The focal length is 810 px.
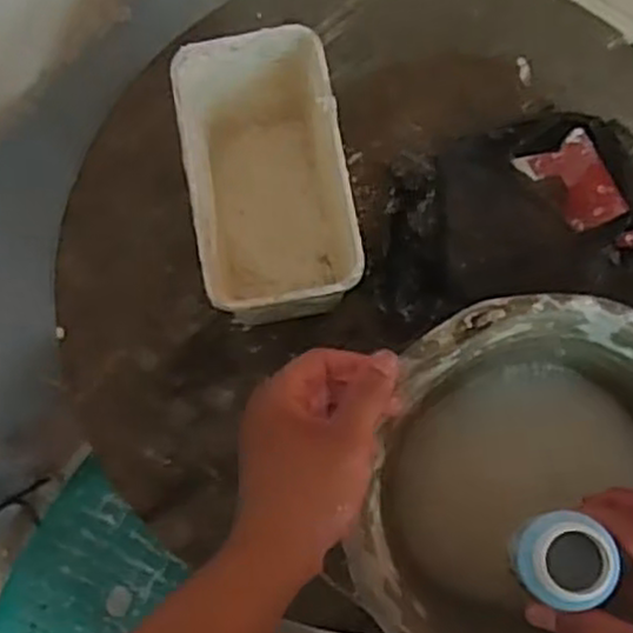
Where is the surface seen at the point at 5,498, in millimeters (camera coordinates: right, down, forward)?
(-462, 270, 1185)

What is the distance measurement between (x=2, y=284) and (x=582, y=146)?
1.891 feet

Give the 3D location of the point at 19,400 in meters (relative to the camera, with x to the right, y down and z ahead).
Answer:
(-0.392, 0.111, 1.056)

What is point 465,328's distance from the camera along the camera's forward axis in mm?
527

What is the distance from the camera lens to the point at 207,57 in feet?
1.95

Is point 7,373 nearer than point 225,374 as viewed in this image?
No

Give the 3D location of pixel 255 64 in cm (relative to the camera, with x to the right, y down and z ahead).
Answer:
(-4.5, -18.6, 60.5)

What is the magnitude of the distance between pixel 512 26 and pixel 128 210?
0.38 metres

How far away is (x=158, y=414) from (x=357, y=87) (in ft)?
1.09

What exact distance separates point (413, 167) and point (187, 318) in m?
0.22

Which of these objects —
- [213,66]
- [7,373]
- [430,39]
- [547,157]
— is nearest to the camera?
[213,66]

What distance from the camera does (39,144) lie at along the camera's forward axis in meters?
0.75

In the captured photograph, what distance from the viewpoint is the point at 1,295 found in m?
0.85

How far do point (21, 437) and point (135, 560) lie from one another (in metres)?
0.34

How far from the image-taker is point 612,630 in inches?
17.71

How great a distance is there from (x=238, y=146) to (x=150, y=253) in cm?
11.8

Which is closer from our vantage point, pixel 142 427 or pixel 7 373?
pixel 142 427

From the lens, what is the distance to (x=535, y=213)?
63.0 centimetres

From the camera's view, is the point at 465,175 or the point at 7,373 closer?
the point at 465,175

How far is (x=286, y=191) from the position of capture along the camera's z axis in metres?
0.69

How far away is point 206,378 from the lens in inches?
26.60

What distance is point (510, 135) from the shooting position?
0.67 m

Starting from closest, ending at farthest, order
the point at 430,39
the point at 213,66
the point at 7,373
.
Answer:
the point at 213,66, the point at 430,39, the point at 7,373
